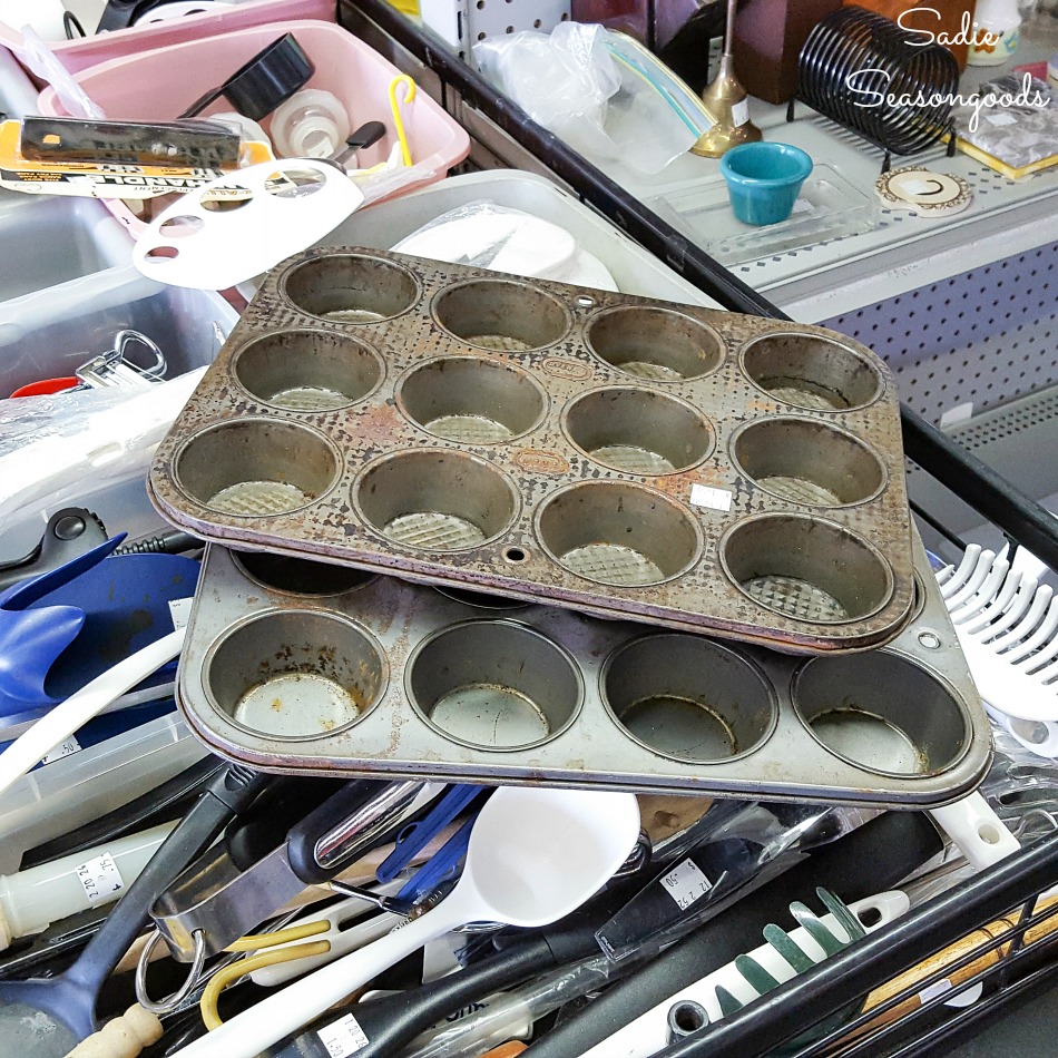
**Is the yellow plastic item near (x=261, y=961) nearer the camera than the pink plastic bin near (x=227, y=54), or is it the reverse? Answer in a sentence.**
Of the yellow plastic item near (x=261, y=961) and the pink plastic bin near (x=227, y=54), the one in front from the camera's view is the yellow plastic item.

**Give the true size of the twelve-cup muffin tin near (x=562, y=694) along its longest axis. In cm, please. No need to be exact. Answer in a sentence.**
End to end, the twelve-cup muffin tin near (x=562, y=694) spans about 35 cm.

